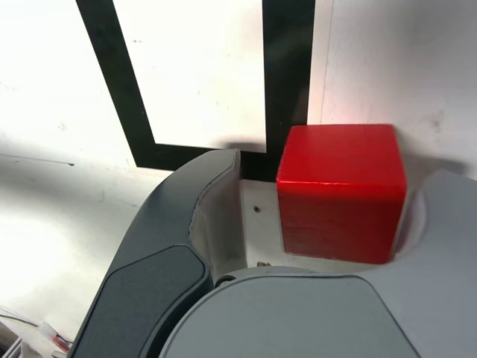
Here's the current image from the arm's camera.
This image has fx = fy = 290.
the red cube at column 341, row 192, width
In mm, please. Answer: 39 millimetres
